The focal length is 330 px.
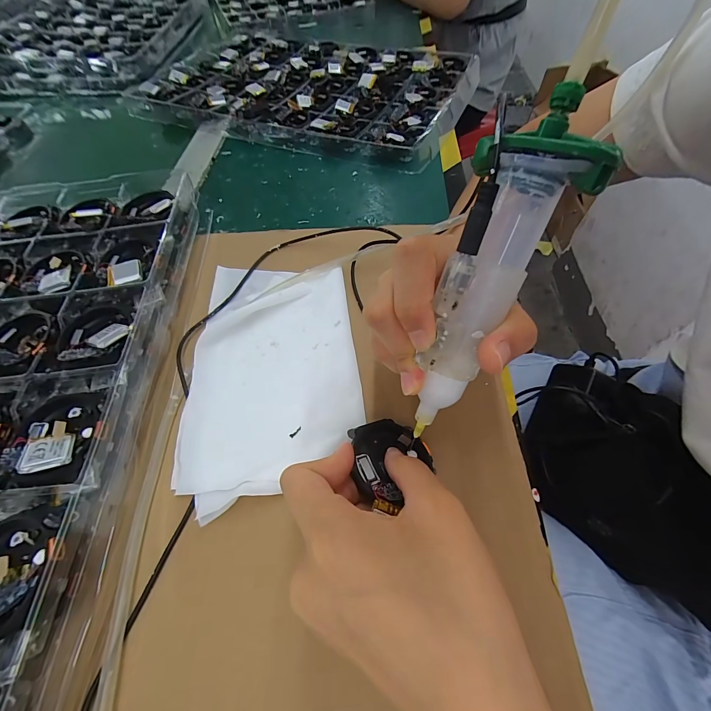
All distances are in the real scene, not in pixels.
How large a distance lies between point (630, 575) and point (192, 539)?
33.4cm

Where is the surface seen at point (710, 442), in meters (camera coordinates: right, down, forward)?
(0.221, 0.054, 0.203)

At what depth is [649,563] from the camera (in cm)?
25.1

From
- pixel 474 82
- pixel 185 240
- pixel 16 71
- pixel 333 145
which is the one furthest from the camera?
pixel 16 71

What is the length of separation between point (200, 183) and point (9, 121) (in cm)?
33.8

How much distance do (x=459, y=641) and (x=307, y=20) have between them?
93.1 cm

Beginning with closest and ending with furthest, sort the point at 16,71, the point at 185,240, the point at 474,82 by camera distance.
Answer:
the point at 185,240 < the point at 474,82 < the point at 16,71

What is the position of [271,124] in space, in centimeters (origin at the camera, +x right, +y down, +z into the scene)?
(-10.5, -28.9, 40.9)

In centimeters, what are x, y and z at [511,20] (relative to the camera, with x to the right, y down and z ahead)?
(39.1, -83.8, 81.7)

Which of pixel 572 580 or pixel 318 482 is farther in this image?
pixel 572 580

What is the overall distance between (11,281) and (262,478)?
0.263 meters

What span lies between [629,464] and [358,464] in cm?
24.6

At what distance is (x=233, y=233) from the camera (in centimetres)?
32.6

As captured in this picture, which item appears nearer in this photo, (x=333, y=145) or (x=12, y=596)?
(x=12, y=596)

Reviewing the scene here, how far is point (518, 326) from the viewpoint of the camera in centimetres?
14.3

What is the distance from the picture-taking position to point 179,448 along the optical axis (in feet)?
0.676

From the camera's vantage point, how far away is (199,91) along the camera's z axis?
1.513ft

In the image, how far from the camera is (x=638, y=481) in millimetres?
265

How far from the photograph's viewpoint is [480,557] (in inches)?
4.83

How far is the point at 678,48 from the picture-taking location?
186mm

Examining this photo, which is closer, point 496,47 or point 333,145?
point 333,145

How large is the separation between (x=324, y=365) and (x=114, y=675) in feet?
0.619

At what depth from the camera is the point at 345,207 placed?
347mm
